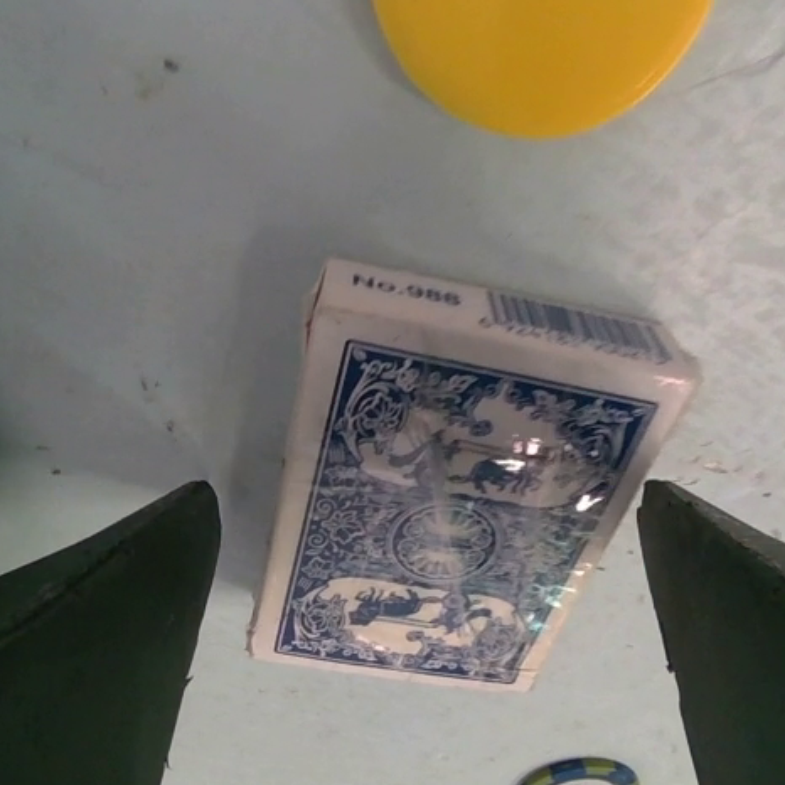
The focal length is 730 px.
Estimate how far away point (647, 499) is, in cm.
14.4
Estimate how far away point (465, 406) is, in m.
0.122
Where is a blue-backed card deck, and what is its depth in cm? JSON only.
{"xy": [492, 400], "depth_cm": 12.2}
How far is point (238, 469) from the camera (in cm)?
15.1
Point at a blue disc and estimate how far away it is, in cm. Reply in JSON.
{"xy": [566, 779], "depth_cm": 22.5}
